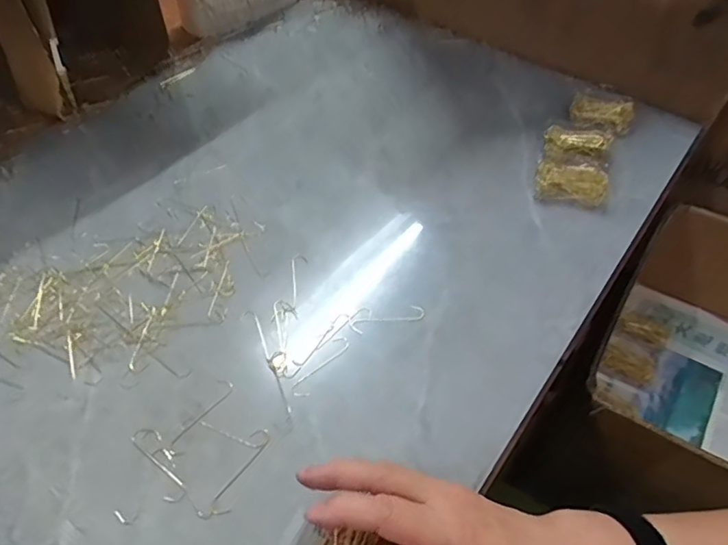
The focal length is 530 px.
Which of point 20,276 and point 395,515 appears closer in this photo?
point 395,515

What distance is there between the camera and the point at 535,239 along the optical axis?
52.5 cm

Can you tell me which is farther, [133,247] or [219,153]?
[219,153]

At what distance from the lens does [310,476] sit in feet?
1.012

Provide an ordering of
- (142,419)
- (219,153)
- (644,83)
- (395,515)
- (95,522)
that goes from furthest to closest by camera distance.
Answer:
(644,83)
(219,153)
(142,419)
(95,522)
(395,515)

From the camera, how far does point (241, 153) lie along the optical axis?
1.977 feet

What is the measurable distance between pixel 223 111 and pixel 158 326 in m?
0.323

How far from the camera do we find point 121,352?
42.8 cm

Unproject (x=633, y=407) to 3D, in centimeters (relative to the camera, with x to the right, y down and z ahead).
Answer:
(35.7, 17.9, 69.7)

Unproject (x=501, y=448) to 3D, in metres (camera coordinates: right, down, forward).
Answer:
(0.102, 0.130, 0.390)

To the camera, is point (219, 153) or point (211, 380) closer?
point (211, 380)

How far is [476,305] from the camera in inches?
18.49

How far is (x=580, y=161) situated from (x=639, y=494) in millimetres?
355

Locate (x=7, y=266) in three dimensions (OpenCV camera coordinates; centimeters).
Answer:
(-32.8, -0.5, 48.3)

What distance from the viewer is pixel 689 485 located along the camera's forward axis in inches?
18.62

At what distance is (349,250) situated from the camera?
51.0cm

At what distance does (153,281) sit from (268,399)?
0.534 ft

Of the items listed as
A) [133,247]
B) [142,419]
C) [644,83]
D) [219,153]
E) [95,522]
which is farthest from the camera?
[644,83]

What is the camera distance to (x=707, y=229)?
2.229ft

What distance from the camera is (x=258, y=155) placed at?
0.603 metres

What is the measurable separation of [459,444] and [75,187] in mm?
470

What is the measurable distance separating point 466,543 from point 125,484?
23.4 centimetres

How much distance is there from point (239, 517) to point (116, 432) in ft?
0.371
